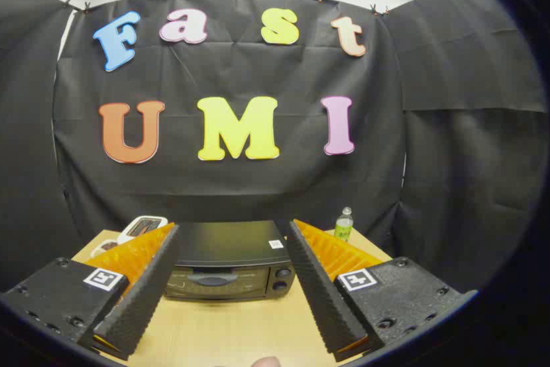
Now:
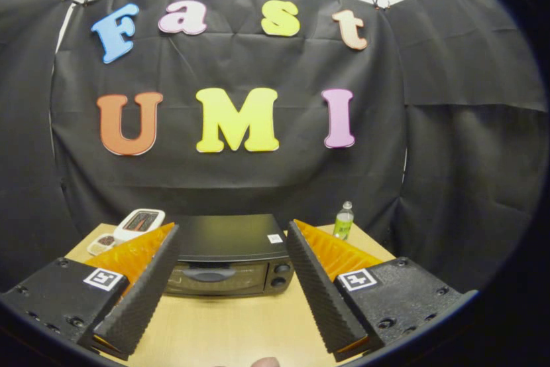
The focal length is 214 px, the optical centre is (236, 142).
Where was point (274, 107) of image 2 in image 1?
[274, 115]
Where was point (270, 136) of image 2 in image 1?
[271, 144]
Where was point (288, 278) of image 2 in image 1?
[289, 281]
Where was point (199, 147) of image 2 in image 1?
[200, 155]
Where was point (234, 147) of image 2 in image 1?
[235, 155]
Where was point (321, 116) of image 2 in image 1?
[321, 124]
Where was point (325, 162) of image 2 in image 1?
[325, 169]
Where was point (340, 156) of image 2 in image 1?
[339, 163]
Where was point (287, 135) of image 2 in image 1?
[287, 142]
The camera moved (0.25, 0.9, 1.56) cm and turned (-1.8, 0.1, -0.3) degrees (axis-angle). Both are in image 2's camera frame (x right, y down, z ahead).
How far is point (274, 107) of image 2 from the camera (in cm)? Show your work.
In image 1: (274, 115)
Lens distortion: too large to triangulate
Depth by eye ≈ 86.2 cm
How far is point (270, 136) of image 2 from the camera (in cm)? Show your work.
In image 1: (271, 144)
Lens distortion: small
Without the rotation = (271, 144) rotated by (1.8, -0.1, 0.3) degrees = (271, 137)
Shift in x = 271 - 270 = 1 px, too small to triangulate
Depth by eye ≈ 86.1 cm
